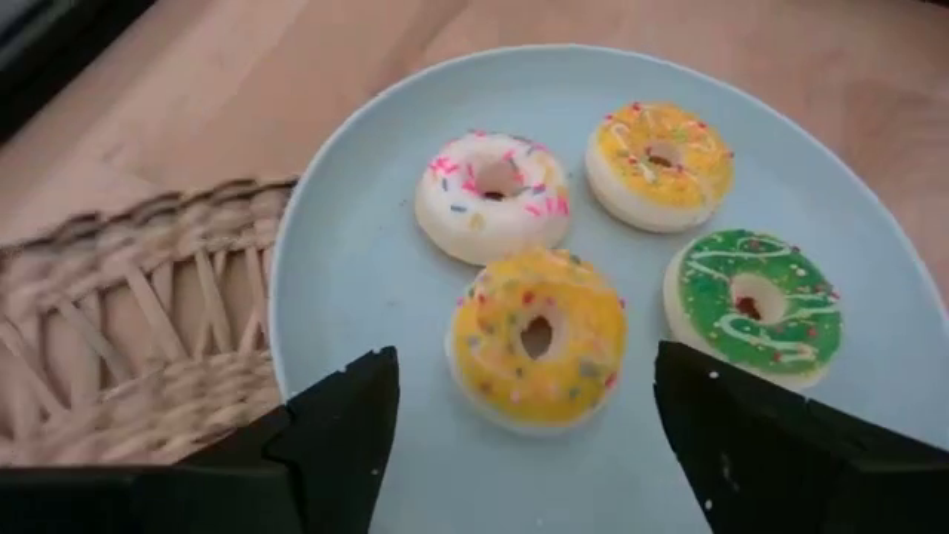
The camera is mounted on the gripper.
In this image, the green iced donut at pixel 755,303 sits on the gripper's right.
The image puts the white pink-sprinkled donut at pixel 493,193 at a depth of 13 centimetres.
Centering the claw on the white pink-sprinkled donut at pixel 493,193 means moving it 1 centimetre left and 3 centimetres up.
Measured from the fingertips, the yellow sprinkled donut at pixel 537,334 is 1 centimetre away.
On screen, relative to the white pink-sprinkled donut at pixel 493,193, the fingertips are lower.
